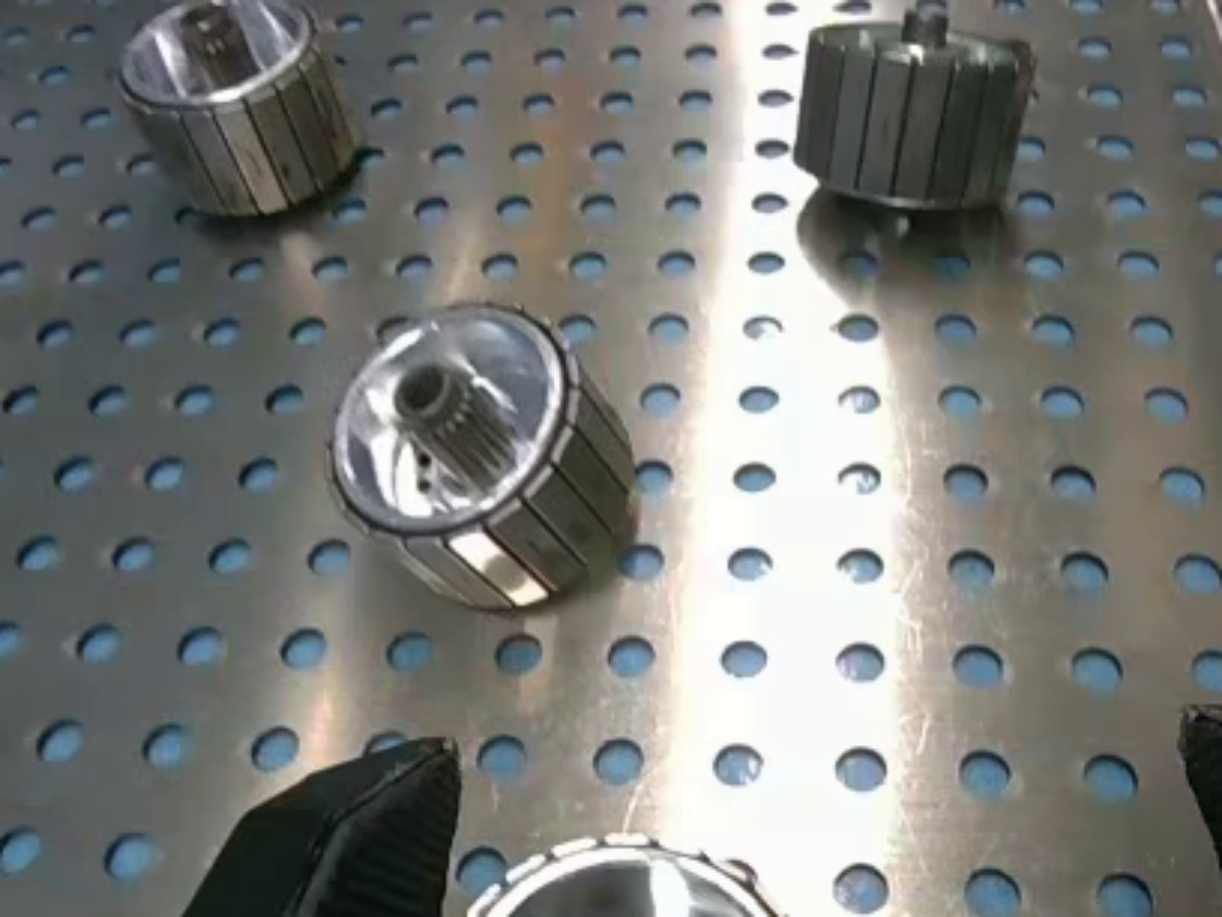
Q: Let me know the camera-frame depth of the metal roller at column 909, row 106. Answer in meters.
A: 0.177 meters or so.
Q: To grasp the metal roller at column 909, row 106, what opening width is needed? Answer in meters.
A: Looks like 0.034 meters.
